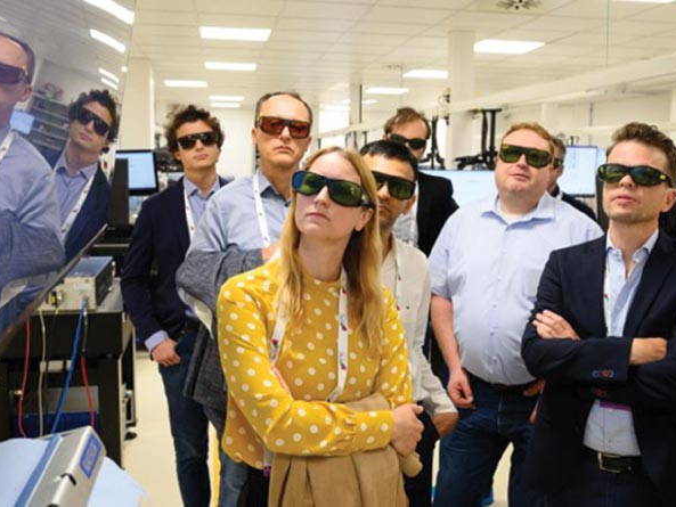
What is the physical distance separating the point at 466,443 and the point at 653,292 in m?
0.85

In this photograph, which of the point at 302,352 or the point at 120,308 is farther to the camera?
the point at 120,308

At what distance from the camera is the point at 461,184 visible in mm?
4735

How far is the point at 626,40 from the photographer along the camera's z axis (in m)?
7.65

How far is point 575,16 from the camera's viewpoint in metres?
6.51

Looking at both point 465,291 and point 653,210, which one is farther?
point 465,291

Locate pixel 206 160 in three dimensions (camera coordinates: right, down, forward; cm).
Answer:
(-51, -36, 249)

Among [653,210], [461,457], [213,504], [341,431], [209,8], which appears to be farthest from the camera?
[209,8]

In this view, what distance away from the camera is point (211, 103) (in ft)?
54.5

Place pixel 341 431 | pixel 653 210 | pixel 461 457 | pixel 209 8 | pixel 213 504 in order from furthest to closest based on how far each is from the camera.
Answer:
pixel 209 8, pixel 213 504, pixel 461 457, pixel 653 210, pixel 341 431

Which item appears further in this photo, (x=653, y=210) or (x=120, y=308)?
(x=120, y=308)

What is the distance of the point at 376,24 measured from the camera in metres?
7.02

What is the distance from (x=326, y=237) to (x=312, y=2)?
519cm

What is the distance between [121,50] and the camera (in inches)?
54.3

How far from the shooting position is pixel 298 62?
381 inches

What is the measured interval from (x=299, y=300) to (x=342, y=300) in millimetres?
111

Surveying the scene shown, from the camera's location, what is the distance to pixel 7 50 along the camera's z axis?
0.64 meters

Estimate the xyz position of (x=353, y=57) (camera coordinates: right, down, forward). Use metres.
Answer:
(0.23, -2.81, 9.23)

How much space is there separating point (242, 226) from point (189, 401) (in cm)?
78

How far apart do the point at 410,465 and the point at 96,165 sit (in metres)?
0.96

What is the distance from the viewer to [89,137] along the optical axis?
115 centimetres

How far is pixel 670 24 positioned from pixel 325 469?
7.15 metres

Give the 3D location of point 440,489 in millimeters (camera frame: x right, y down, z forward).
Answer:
(359, 824, 2242)
